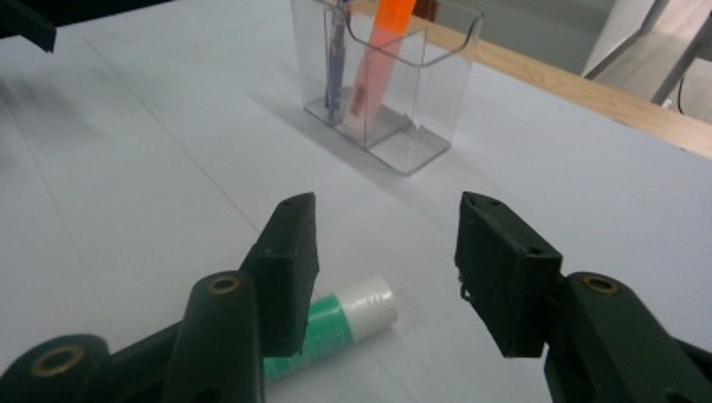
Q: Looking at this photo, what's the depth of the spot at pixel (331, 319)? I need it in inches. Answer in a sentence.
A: Looking through the camera, the spot at pixel (331, 319) is about 6.6 inches away.
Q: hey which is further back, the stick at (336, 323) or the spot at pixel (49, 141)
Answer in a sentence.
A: Measured from the camera, the farther of the stick at (336, 323) and the spot at pixel (49, 141) is the spot at pixel (49, 141).
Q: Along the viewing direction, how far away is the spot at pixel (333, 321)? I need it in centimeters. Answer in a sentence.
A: The distance between the lens and the spot at pixel (333, 321) is 16.7 centimeters.
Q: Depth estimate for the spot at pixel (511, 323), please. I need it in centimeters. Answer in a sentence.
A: The estimated depth of the spot at pixel (511, 323) from the camera is 7.6 centimeters.
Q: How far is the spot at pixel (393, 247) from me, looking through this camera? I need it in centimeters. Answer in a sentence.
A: From the lens, the spot at pixel (393, 247) is about 22.5 centimeters away.
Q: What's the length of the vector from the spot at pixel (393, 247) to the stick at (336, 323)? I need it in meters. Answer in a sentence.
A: The distance separating the spot at pixel (393, 247) and the stick at (336, 323) is roughly 0.071 meters.
